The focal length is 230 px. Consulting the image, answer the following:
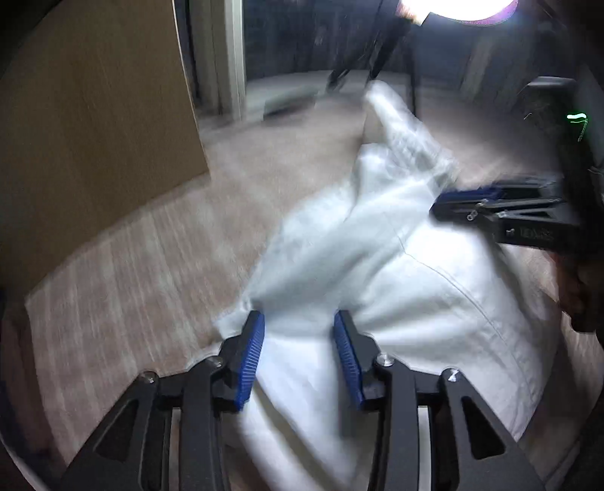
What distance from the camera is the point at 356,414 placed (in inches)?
3.56

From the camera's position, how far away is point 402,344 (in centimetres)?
11.1

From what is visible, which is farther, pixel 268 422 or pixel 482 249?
pixel 482 249

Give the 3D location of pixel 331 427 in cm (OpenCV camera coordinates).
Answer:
(1.5, 8.1, 8.8)

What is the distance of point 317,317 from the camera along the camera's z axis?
0.124 metres

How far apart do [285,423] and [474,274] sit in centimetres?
15.3

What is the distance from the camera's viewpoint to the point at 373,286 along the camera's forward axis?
0.128 m

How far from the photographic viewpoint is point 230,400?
0.063 m

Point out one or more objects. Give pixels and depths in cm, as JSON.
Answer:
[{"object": "crumpled white cotton shirt", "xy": [396, 272], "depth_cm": 13.1}]

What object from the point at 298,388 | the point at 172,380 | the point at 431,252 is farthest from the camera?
the point at 431,252

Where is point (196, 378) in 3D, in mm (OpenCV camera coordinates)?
(-34, 41, 64)

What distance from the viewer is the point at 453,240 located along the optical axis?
0.149 metres

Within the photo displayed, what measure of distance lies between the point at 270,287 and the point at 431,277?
0.319ft

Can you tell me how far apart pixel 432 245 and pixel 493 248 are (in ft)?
0.216

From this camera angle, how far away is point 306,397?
3.85 inches

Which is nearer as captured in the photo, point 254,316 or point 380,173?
point 254,316

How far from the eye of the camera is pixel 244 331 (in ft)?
0.317

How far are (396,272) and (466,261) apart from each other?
0.207ft
